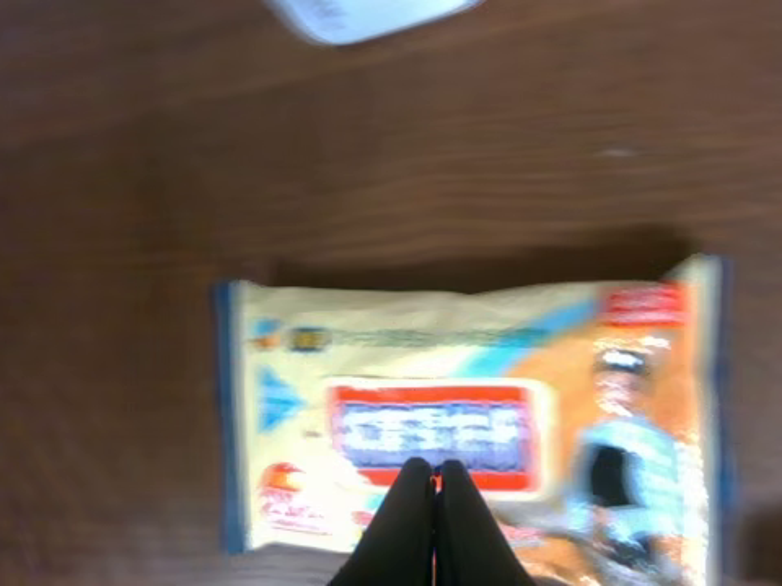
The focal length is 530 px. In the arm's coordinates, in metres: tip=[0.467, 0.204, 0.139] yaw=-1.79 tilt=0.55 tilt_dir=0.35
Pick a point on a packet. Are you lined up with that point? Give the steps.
Packet: pixel (546, 381)
Going straight down, the gripper lands at: (524, 390)
Offset right in the picture: about 0.008 m
Offset up in the picture: about 0.004 m
Picture right, in the arm's axes = (cos(yaw), sin(yaw)) = (cos(-1.79), sin(-1.79)) = (-0.217, -0.976)
Picture up, in the arm's axes = (-sin(yaw), cos(yaw)) = (0.976, -0.217)
Move = offset right * picture right + offset up * picture up = 0.008 * (-0.217, -0.976) + 0.004 * (0.976, -0.217) = (0.002, -0.009) m
New position = tip + move = (0.467, 0.204) + (0.002, -0.009) = (0.469, 0.195) m
Distance to move = sqrt(0.002^2 + (-0.009)^2) = 0.009 m
Lined up (within 0.02 m)? 0.009 < 0.02, so yes
